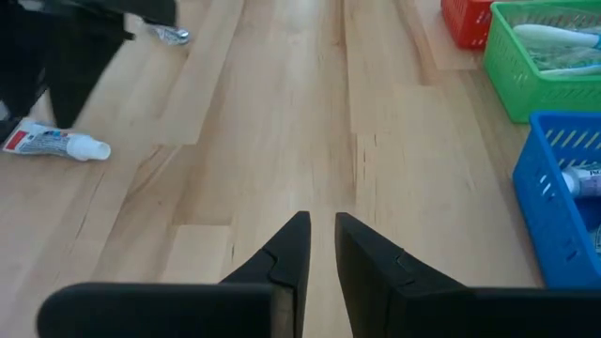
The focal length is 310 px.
Direction to move the gripper sideways, toward the toothbrush at [539, 33]: right.
The vertical direction in the image that takes the gripper away from the toothbrush at [539, 33] is down.
Vertical direction in the photo, the blue bin at [562, 145] to the toothbrush at [539, 33]: up.
The blue bin at [562, 145] is out of line with the gripper, and to fix that it must be moved in the image to the left.
